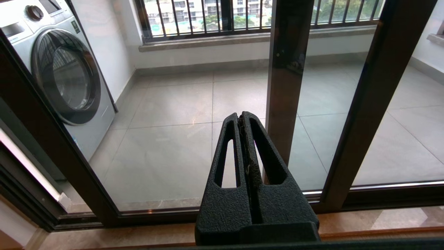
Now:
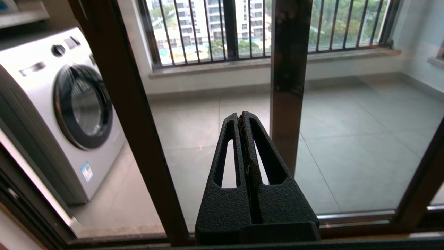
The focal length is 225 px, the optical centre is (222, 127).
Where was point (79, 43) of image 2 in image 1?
[59, 8]
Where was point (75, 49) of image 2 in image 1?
[55, 14]
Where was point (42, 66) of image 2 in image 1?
[16, 29]
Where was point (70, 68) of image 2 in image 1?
[50, 35]
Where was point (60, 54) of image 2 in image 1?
[36, 17]
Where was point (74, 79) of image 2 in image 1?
[55, 48]
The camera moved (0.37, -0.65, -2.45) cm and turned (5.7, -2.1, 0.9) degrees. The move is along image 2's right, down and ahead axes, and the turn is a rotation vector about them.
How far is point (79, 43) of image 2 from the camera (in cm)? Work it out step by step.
In image 1: (59, 8)
Lens distortion: small
Corrected for the turn = (59, 8) rotated by (-5.7, 2.1, -0.9) degrees = (77, 40)
Shift in y = 40 - 43 = -3 px, too small to triangulate
Depth by eye ≈ 115.3 cm
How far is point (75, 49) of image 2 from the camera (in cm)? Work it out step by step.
In image 1: (55, 14)
Lens distortion: small
Corrected for the turn = (55, 14) rotated by (-5.7, 2.1, -0.9) degrees = (73, 46)
Shift in y = 46 - 49 = -3 px, too small to triangulate
Depth by eye ≈ 111.0 cm
